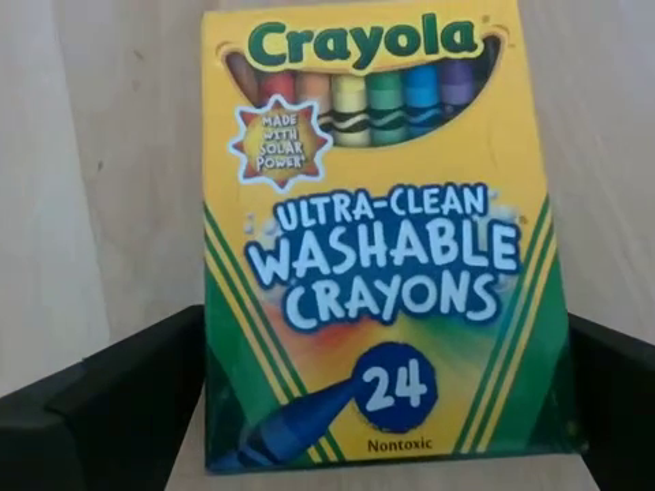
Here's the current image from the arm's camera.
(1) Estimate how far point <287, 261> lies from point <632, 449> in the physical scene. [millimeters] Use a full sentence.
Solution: Taking depth into account, point <632, 449> and point <287, 261> are 69 mm apart.
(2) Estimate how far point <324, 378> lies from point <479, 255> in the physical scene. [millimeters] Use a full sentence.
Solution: Taking depth into account, point <479, 255> and point <324, 378> are 38 mm apart.
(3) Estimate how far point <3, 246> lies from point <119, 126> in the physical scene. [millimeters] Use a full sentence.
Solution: Taking depth into account, point <119, 126> and point <3, 246> are 44 mm apart.
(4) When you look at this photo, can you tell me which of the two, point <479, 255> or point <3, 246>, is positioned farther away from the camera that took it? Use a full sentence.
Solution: From the camera's viewpoint, the farther of point <479, 255> and point <3, 246> is point <3, 246>.
